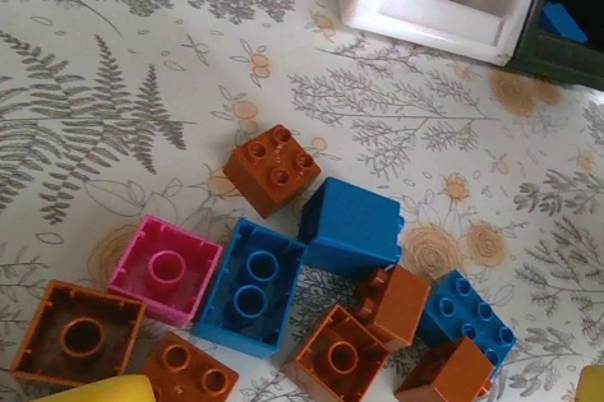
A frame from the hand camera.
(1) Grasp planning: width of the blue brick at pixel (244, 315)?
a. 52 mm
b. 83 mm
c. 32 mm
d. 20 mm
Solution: c.
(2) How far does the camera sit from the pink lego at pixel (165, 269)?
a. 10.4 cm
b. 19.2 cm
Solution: b.
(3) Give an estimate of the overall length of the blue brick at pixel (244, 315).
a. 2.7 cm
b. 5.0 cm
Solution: b.
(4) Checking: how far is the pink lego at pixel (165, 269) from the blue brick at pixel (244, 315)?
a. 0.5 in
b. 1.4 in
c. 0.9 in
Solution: b.
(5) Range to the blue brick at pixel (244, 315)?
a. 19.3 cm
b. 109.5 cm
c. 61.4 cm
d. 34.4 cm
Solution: a.
